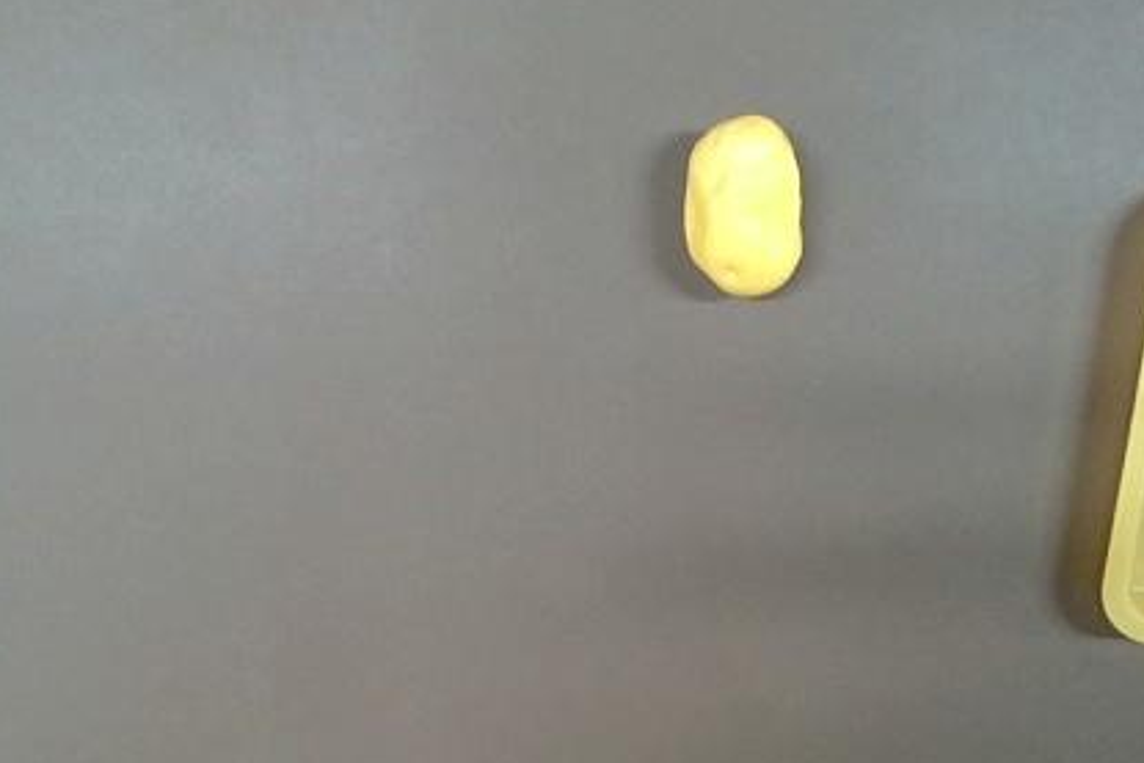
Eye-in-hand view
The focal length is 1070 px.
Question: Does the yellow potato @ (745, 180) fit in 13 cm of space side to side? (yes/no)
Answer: yes

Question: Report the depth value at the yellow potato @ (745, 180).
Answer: 54.0 cm

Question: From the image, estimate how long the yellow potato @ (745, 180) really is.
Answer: 9.0 cm

